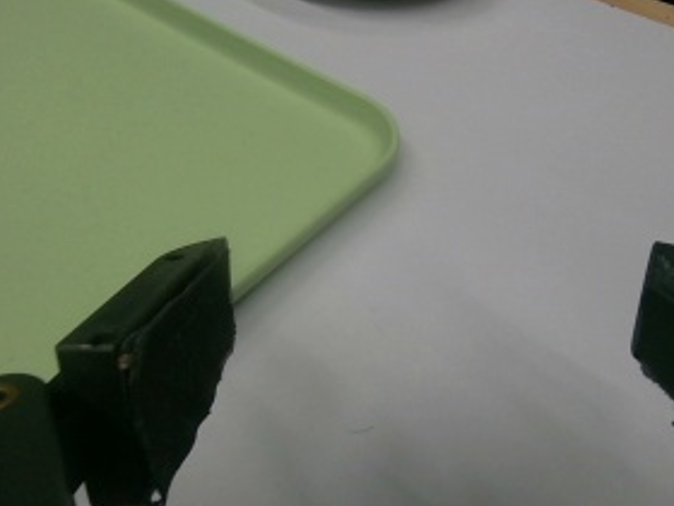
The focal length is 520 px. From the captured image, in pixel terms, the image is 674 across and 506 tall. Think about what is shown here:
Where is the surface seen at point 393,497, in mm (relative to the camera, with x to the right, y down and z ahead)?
(16, 66, 142)

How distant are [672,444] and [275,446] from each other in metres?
0.119

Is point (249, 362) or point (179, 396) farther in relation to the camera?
point (249, 362)

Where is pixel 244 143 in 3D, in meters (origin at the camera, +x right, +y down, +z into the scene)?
(-0.040, -0.048, 0.231)

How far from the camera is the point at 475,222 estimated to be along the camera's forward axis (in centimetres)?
20.8

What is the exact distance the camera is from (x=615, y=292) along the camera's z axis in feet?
0.613

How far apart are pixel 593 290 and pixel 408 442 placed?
3.65 inches

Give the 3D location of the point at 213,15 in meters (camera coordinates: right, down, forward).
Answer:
(-0.072, -0.140, 0.311)

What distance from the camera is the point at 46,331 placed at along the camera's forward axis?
17.2cm

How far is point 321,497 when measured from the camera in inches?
5.58

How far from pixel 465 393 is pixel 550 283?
58 millimetres

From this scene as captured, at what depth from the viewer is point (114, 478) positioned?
0.072 metres

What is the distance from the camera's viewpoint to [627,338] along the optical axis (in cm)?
17.4

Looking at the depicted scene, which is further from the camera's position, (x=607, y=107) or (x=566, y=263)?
(x=607, y=107)

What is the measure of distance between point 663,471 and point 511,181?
0.410 feet

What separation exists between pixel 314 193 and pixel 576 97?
0.160m

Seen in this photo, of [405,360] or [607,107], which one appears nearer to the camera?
[405,360]

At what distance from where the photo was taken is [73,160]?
0.730 feet

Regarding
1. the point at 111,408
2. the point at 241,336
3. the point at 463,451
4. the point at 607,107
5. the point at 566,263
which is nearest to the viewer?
the point at 111,408

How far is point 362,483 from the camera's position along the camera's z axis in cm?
14.4

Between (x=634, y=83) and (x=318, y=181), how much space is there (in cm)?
19.7

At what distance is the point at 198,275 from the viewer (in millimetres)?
84

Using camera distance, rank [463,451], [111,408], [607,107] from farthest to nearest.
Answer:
[607,107]
[463,451]
[111,408]
